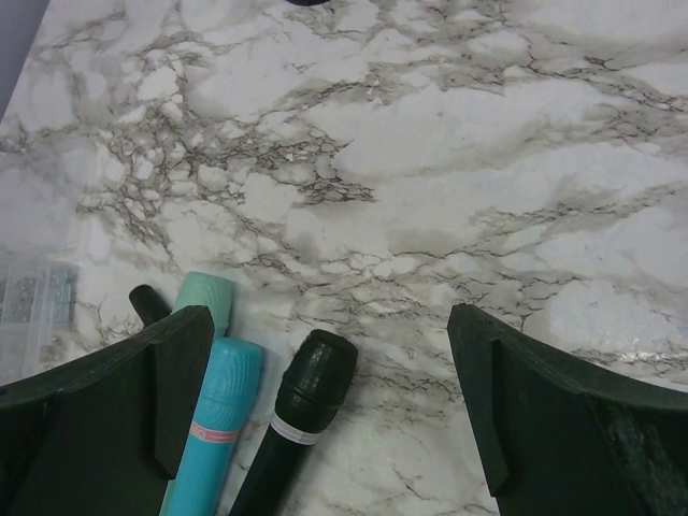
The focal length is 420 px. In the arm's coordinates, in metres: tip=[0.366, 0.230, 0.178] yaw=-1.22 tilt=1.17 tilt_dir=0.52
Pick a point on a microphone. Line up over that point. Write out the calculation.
Microphone: pixel (316, 381)
Spot straight below the gripper: (424, 345)
Error right in the picture ≈ -0.063 m
Error up in the picture ≈ -0.024 m
Picture right, in the arm's axes = (cos(yaw), sin(yaw)) = (cos(-1.22), sin(-1.22)) = (0.344, -0.939)
Picture up, in the arm's axes = (-sin(yaw), cos(yaw)) = (0.939, 0.344)
Move = error right · picture right + error up · picture up = -0.063 · (0.344, -0.939) + (-0.024) · (0.939, 0.344) = (-0.044, 0.051) m
Goal = tip + move = (0.366, 0.230) + (-0.044, 0.051) = (0.322, 0.281) m
Distance to move = √((-0.044)² + 0.051²) = 0.067 m
Already lined up (within 0.02 m)? 0.067 ≥ 0.02, so no
